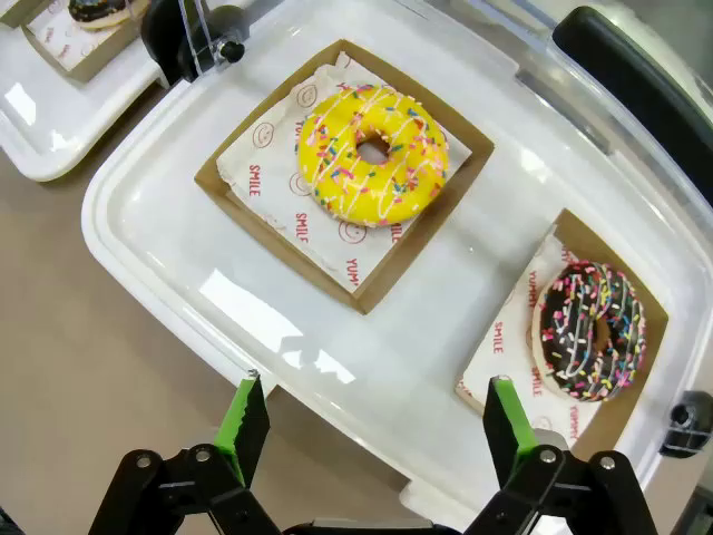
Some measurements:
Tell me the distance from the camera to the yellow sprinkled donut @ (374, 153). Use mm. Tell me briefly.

Roughly 252 mm from the viewpoint.

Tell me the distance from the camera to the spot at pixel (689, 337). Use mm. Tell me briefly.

Roughly 269 mm from the viewpoint.

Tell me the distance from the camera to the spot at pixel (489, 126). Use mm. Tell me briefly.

Roughly 283 mm from the viewpoint.

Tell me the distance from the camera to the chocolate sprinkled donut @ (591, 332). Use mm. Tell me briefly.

Roughly 226 mm from the viewpoint.

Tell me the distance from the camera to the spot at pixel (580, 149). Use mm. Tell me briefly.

Roughly 290 mm from the viewpoint.

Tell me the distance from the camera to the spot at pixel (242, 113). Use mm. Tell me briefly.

Roughly 261 mm from the viewpoint.

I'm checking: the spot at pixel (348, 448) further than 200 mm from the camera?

yes

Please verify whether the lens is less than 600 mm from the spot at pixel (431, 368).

yes

